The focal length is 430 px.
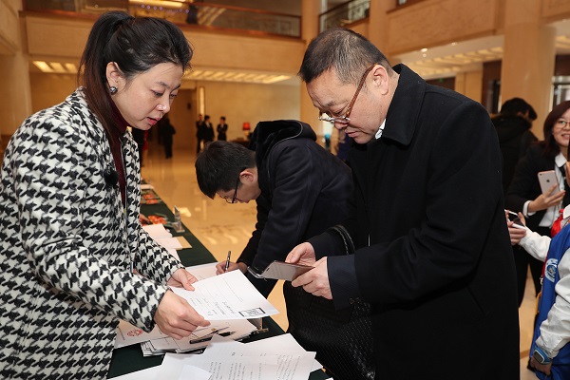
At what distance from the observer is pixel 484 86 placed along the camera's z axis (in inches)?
478

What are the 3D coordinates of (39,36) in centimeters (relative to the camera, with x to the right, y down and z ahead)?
(-585, -365, 1035)

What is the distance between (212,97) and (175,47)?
58.2 feet

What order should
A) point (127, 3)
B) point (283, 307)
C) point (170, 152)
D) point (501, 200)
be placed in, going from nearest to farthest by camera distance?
point (501, 200), point (283, 307), point (127, 3), point (170, 152)

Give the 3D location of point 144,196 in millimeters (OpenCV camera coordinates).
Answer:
(-1201, 53, 3727)

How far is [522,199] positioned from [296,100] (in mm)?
17339

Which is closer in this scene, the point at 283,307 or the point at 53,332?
the point at 53,332

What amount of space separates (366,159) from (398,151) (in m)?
0.12

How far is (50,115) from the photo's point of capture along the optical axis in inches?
34.5

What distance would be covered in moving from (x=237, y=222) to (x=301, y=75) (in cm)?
483

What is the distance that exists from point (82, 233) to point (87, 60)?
1.33 ft

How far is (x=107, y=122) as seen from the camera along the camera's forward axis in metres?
1.00

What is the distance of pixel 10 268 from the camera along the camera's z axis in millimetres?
937

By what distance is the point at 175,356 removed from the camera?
44.7 inches

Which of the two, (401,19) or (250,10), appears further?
(250,10)

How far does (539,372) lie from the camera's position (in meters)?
1.64

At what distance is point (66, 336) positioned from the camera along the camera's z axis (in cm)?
100

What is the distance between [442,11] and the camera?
842 centimetres

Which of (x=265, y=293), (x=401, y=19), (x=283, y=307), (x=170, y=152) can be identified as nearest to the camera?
(x=265, y=293)

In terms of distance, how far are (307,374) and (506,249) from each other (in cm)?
58

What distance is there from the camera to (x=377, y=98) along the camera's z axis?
1065 millimetres

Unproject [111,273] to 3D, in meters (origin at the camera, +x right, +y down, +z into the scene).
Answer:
(-0.35, 0.17, 0.88)

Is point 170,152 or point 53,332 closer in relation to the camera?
point 53,332
